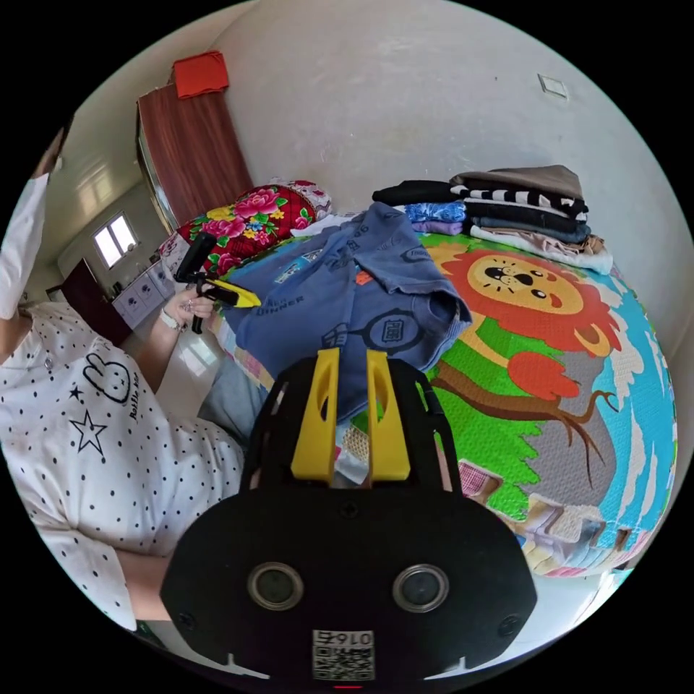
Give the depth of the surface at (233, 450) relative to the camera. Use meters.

~0.335 m.

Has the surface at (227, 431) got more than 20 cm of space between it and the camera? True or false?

True.

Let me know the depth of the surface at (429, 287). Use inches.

~11.3 in.

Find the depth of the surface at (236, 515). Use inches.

~1.6 in.

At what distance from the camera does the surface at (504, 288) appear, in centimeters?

~28.8 cm.

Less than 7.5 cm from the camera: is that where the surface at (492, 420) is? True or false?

False.

